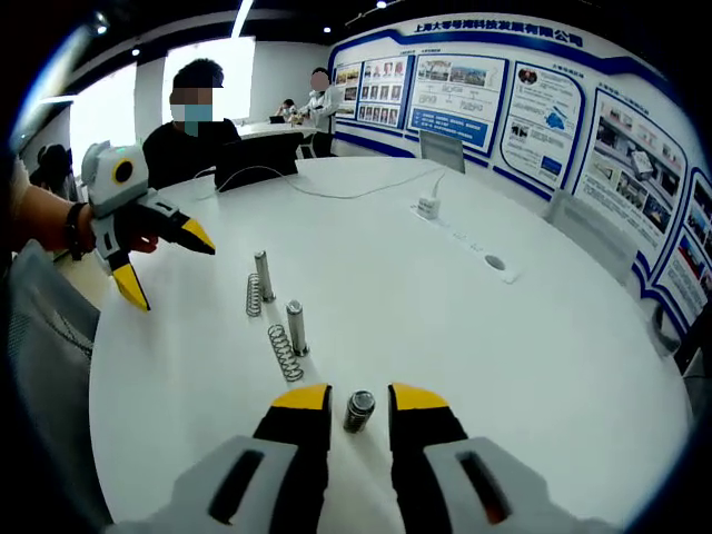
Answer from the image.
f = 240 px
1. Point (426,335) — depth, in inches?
9 inches
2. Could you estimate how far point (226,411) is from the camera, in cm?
14 centimetres
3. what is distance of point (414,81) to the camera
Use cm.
203 centimetres
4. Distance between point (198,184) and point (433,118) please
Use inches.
97 inches
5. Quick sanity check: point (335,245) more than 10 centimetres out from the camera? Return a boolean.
true
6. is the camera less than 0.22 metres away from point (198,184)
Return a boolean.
false
